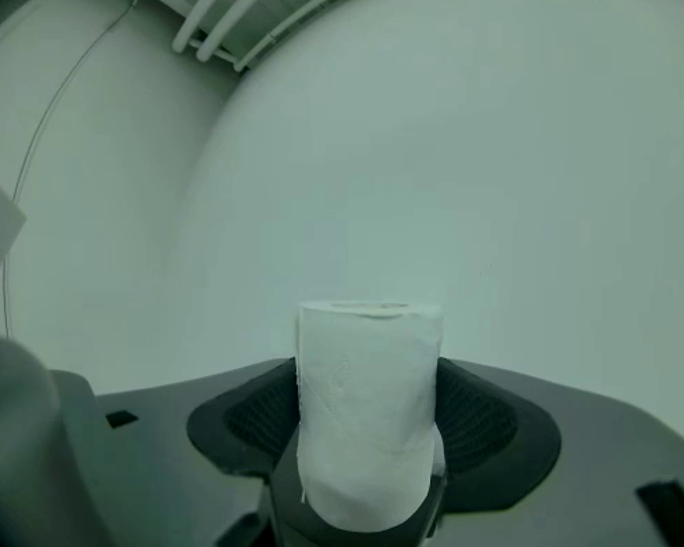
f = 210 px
Which is closer to where the photo was taken from, pixel <545, 243> or pixel <323, 171>?
Pixel <545, 243>.
Which is closer to where the photo was taken from, pixel <399, 255> or pixel <548, 334>?
Pixel <548, 334>.
Which is closer to where the photo was taken from, pixel <305, 285> or pixel <247, 117>?
Pixel <305, 285>.
What's the distance from my viewpoint to pixel <177, 228>? (Unit: m)
0.777 metres.
What's the distance between pixel <548, 334> and pixel <177, 228>? (Unit: m)
1.116 metres.
How much is the distance from pixel <545, 243> to pixel <247, 117>? (Unit: m)
0.831 metres.
